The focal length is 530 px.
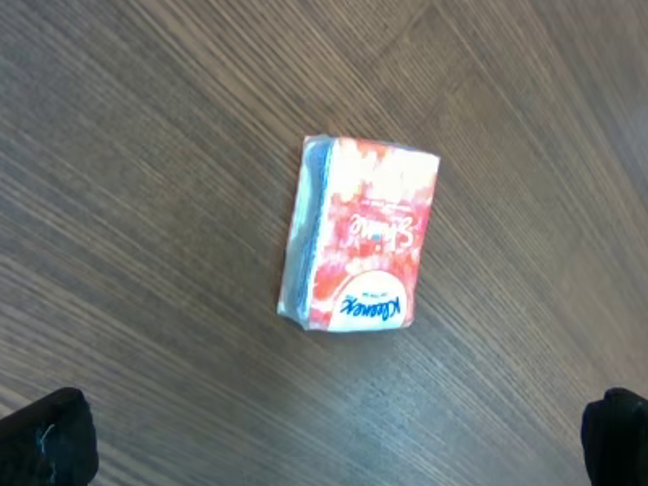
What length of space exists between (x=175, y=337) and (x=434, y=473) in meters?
0.168

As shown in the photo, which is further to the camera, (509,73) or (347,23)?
(509,73)

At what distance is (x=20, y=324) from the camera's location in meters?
0.176

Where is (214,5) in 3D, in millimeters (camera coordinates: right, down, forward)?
(-39, -85, 187)

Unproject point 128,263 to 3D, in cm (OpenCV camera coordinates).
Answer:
(-6.9, 0.7, 18.9)

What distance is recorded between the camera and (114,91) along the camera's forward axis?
177 mm

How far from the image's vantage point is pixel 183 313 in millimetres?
202

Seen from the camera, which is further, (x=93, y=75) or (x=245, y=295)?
(x=245, y=295)

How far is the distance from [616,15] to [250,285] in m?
0.258

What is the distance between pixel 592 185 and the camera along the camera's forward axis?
1.004 ft

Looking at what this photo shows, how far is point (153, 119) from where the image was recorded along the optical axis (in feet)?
0.603

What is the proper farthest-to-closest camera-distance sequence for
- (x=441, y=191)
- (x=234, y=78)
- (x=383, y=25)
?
(x=441, y=191), (x=383, y=25), (x=234, y=78)

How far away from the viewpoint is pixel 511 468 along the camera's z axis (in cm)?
31.6

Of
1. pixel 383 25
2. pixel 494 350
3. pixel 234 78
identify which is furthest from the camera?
pixel 494 350

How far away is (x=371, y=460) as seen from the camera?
0.855 feet

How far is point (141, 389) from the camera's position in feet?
0.655

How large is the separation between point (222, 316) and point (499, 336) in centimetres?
16.1

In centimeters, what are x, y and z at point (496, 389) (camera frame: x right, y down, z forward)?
(9.9, 8.4, 29.7)

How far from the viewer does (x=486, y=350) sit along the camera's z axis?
28.6 centimetres

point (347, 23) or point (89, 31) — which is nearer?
point (89, 31)

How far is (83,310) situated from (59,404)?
10.5cm

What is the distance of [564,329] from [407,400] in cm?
12.1

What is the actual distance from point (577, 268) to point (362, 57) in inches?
7.56
